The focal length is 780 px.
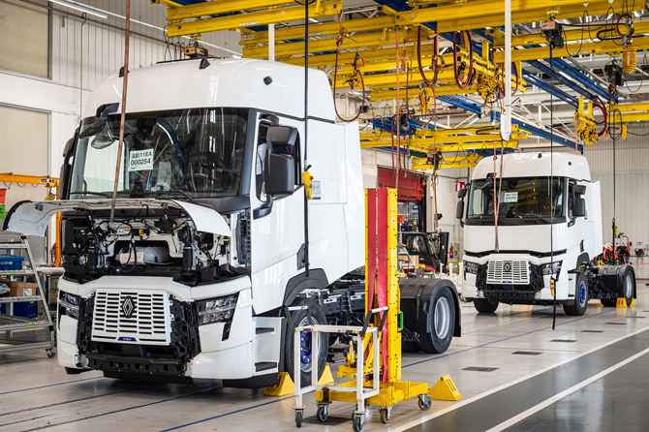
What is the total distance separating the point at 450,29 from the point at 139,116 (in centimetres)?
614

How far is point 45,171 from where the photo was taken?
51.8ft

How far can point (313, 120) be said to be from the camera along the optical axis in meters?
7.44

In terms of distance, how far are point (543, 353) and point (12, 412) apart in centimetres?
652

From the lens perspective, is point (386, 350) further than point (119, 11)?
No

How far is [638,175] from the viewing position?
31469 millimetres

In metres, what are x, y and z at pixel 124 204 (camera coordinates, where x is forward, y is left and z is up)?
(6.32, 1.63, 0.09)

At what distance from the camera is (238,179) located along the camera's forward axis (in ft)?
21.2

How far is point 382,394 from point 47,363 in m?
5.27

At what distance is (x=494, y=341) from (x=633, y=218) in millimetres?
22371

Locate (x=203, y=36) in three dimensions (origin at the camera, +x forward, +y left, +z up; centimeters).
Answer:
(1814, 281, 419)

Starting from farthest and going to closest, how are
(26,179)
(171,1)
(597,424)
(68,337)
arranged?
(26,179)
(171,1)
(68,337)
(597,424)

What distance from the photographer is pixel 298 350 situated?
589 centimetres

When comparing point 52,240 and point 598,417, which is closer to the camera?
point 598,417

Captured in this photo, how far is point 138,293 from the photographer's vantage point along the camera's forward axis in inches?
257

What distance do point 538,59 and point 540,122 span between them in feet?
33.5

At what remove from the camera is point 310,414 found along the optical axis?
6328 millimetres

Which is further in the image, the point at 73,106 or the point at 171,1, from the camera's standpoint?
the point at 73,106

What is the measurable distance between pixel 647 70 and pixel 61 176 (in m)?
19.5

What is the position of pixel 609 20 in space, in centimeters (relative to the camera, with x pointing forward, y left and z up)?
(1531, -562, 385)

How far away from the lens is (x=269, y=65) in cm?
712

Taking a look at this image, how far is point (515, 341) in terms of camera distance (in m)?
11.4

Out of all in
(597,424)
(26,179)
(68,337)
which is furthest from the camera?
(26,179)
